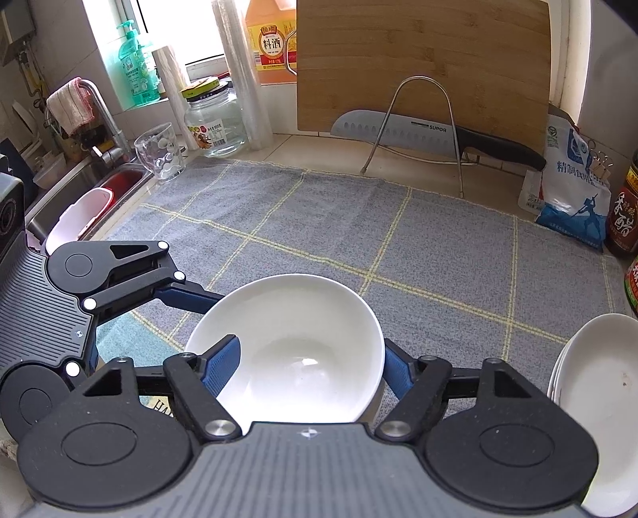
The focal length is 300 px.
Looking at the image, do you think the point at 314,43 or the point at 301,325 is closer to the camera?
the point at 301,325

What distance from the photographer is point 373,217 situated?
342mm

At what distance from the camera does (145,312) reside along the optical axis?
30.2 centimetres

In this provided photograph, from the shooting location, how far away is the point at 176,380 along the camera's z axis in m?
0.074

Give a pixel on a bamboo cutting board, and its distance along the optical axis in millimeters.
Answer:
(419, 60), 284 millimeters

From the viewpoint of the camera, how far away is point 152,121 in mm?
666

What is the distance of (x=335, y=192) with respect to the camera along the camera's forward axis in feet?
1.243

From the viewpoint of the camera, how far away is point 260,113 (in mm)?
459

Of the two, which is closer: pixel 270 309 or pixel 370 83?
pixel 270 309

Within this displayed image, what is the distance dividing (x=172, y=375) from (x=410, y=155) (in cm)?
44.7

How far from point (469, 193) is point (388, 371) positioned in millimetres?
331

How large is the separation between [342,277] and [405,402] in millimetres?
229

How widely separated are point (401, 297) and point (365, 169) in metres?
0.212

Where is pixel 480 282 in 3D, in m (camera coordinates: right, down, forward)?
(0.170, 0.008, 0.263)

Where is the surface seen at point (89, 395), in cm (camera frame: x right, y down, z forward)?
(-6.2, 3.4, 6.1)

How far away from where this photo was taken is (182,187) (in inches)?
18.17

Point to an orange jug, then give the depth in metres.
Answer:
(270, 36), 0.380 metres

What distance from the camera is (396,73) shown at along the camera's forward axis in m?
0.307

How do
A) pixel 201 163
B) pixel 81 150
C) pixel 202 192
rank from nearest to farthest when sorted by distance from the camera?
pixel 202 192, pixel 201 163, pixel 81 150
